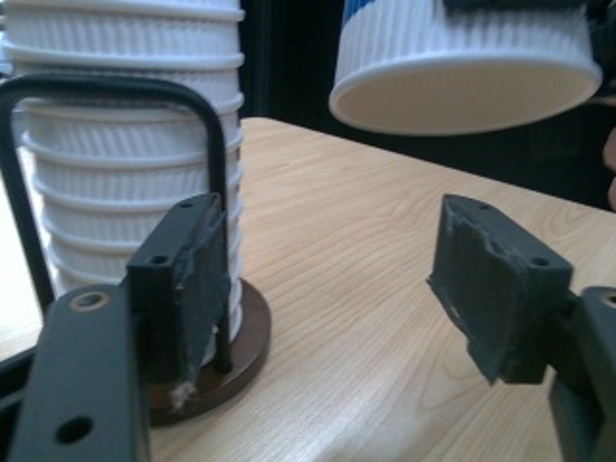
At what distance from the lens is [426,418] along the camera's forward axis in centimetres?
17.8

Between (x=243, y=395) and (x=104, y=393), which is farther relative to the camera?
(x=243, y=395)

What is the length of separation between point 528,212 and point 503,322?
357 millimetres

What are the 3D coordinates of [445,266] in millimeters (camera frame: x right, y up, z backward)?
(36, -9, -109)

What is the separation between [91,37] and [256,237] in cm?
20.9

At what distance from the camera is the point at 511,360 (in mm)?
81

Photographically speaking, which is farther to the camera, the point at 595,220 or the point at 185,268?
the point at 595,220

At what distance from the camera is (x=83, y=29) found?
4.49 inches

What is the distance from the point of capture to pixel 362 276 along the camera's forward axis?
0.277m

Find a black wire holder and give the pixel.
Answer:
(102,91)

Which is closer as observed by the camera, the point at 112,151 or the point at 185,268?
the point at 185,268

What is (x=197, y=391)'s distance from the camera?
16.9 cm

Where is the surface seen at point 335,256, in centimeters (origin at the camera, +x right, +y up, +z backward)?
(2.0, -1.8, -29.7)

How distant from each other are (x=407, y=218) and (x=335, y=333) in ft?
0.567

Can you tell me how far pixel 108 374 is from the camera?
0.058 metres

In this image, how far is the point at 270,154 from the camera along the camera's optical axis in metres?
0.509

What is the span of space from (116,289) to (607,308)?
8.5cm

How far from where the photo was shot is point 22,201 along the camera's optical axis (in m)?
0.136
